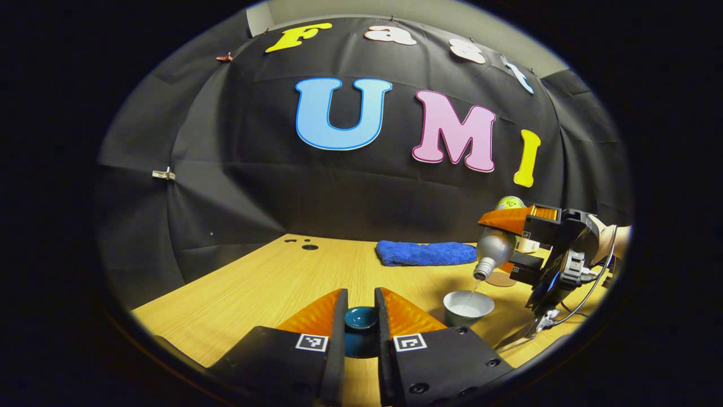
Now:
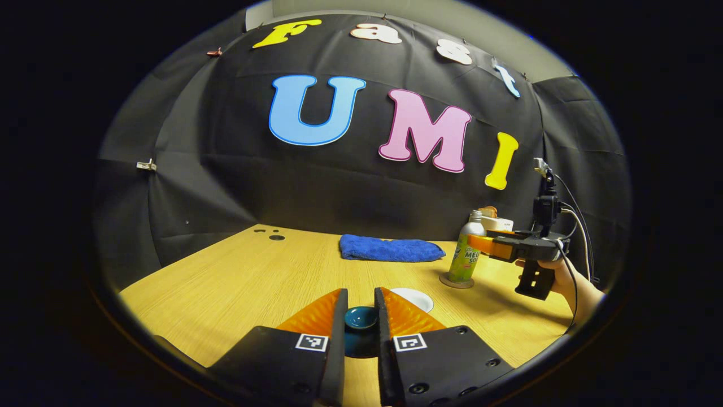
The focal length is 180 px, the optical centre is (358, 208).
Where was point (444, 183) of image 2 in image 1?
[476, 184]
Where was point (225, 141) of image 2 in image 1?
[249, 147]
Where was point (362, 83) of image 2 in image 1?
[389, 85]
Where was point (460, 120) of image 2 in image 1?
[486, 119]
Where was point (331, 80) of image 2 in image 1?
[356, 82]
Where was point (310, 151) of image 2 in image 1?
[342, 155]
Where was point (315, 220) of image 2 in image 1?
[350, 227]
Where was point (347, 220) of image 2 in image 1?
[381, 226]
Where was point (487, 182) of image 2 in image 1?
[515, 180]
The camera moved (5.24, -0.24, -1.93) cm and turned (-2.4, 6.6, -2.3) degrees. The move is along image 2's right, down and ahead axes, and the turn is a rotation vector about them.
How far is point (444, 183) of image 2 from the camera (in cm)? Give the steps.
In image 1: (476, 184)
Lens distortion: too large to triangulate
Estimated depth: about 64.0 cm
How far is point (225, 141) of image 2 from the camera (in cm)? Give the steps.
In image 1: (249, 147)
Lens distortion: too large to triangulate
Estimated depth: about 49.2 cm
